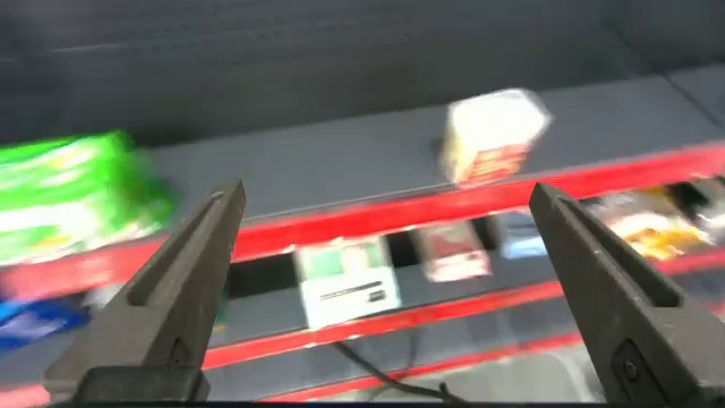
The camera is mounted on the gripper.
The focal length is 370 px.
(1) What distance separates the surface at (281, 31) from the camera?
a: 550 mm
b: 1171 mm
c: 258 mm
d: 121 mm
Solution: a
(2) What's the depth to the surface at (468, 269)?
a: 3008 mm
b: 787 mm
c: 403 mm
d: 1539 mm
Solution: b
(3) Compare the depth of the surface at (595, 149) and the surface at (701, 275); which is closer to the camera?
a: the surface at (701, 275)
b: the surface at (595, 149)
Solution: b
